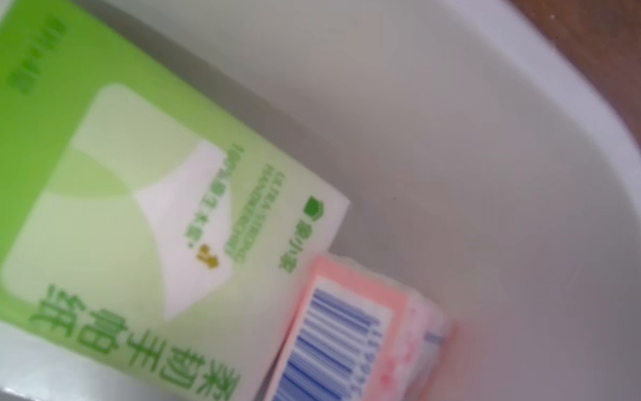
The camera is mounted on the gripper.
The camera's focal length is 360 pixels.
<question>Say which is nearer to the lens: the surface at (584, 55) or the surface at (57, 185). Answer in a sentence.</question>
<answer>Comparing how far the surface at (584, 55) and the surface at (57, 185) are from the camera, the nearer is the surface at (57, 185).</answer>
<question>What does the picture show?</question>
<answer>A blurry close-up of a green and white packet of paper handkerchiefs beside a smaller pink packaged item in a pale container.</answer>
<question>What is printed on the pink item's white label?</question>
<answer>A blue barcode.</answer>
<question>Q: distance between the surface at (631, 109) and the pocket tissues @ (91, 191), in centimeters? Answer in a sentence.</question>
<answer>As the crow flies, the surface at (631, 109) to the pocket tissues @ (91, 191) is 22.7 cm.</answer>
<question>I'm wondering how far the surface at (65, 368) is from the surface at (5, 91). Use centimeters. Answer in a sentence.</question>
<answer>A straight line from the surface at (5, 91) to the surface at (65, 368) would be 6.8 cm long.</answer>
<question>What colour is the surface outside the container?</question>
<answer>It is reddish-brown.</answer>
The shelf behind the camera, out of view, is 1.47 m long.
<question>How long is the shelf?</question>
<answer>1.47 m</answer>
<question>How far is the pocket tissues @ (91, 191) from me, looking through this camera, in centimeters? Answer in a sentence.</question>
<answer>The z-distance from the camera to the pocket tissues @ (91, 191) is 6.7 cm.</answer>
